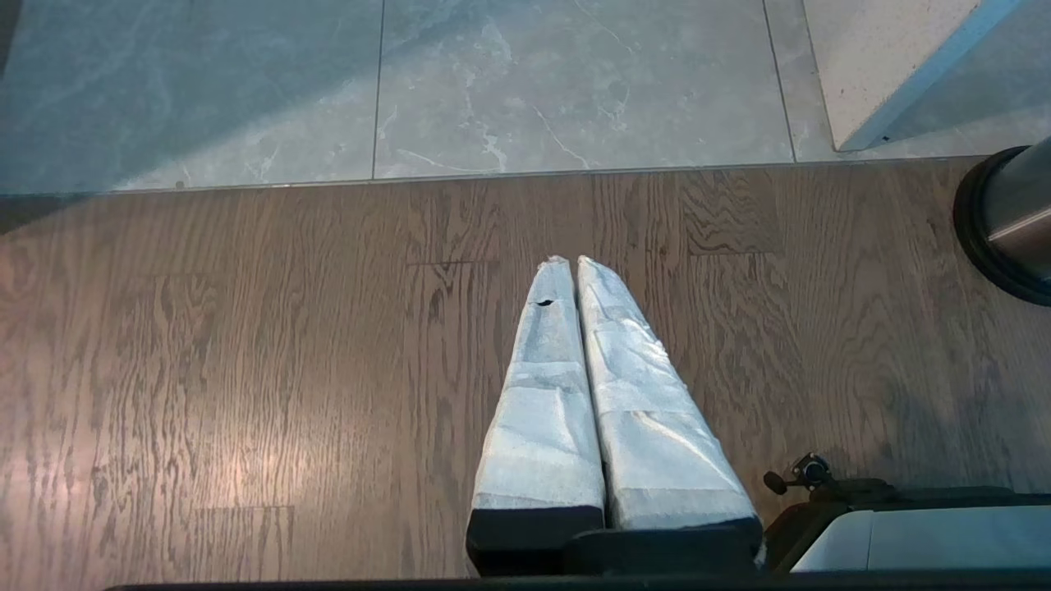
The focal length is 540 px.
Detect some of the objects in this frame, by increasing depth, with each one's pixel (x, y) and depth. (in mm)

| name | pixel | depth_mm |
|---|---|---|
| white panel | [874, 58] | 680 |
| metal trash can | [1002, 210] | 689 |
| white panel | [996, 98] | 797 |

